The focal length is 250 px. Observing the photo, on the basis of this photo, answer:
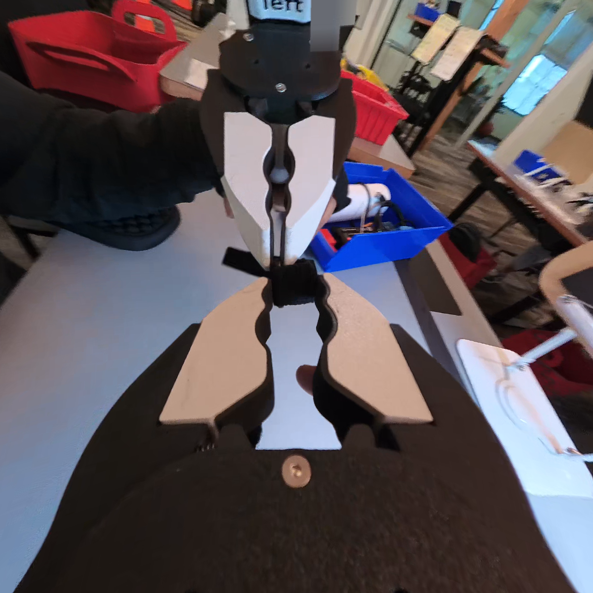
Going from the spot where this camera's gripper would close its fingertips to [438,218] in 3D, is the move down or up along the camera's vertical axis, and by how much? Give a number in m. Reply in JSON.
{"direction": "up", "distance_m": 0.156}

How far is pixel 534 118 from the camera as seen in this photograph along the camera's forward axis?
3686mm

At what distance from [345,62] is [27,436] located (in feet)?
4.09

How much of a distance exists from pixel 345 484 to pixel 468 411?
3.9 centimetres

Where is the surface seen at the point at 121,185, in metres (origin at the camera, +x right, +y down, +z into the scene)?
(-0.191, -0.121, 0.272)

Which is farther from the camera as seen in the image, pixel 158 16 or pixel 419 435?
pixel 158 16

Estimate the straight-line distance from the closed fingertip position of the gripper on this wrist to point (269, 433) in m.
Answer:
0.20

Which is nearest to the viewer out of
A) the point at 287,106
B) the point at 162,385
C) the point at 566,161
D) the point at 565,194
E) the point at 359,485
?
the point at 359,485

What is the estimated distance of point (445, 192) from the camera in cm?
328.3

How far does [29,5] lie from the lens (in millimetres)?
611

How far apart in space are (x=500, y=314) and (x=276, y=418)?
84.35 inches

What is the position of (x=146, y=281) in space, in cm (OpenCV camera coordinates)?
(-19.4, -2.0, 32.3)

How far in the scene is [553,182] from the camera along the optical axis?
5.079 ft

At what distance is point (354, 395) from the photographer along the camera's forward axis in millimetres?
68

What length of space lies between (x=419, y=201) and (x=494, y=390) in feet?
1.30

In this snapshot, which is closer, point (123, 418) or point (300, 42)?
point (123, 418)

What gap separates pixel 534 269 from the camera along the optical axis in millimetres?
2287

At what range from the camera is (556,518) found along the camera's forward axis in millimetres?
318

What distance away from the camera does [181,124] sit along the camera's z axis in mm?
247

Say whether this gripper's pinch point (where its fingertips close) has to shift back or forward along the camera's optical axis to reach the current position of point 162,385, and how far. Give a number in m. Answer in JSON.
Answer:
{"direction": "back", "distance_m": 0.073}

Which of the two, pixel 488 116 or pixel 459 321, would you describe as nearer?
pixel 459 321

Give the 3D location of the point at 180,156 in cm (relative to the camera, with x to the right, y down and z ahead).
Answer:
(-12.1, -14.6, 25.9)

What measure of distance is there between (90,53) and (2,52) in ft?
0.86

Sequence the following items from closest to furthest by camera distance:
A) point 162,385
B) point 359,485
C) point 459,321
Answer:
point 359,485, point 162,385, point 459,321

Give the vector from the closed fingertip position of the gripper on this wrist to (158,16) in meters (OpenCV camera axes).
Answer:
(-0.433, -0.871, 0.638)

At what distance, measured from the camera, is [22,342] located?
24.1 centimetres

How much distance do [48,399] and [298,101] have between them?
0.31 metres
